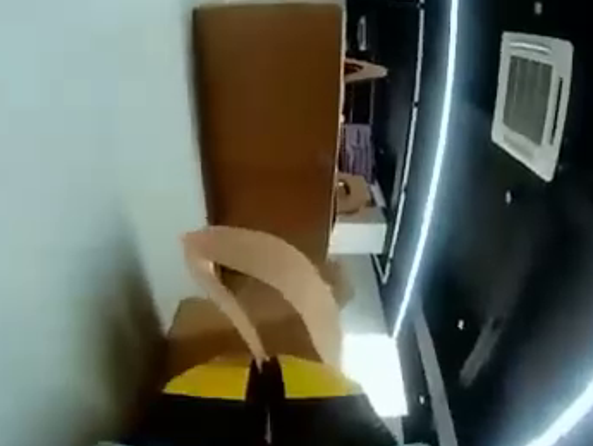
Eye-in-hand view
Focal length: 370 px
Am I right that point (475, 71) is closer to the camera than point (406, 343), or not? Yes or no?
yes
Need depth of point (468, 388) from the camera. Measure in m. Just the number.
3.26
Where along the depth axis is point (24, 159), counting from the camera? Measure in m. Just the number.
0.06
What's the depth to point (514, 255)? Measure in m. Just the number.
2.66
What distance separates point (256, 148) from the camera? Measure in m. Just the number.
0.22
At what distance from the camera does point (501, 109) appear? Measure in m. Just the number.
2.43
